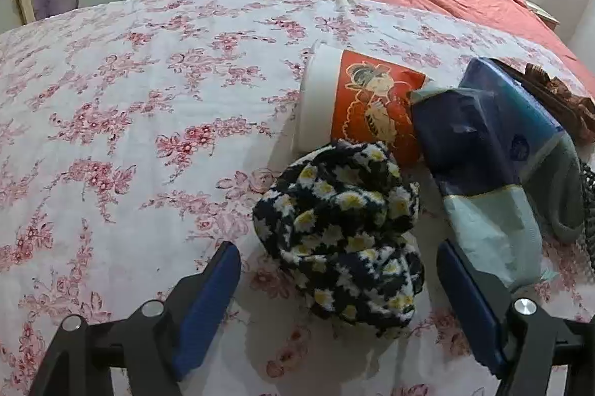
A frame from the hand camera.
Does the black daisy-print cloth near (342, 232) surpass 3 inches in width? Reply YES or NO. NO
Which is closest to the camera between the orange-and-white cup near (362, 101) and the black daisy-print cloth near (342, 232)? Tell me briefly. The black daisy-print cloth is closest.
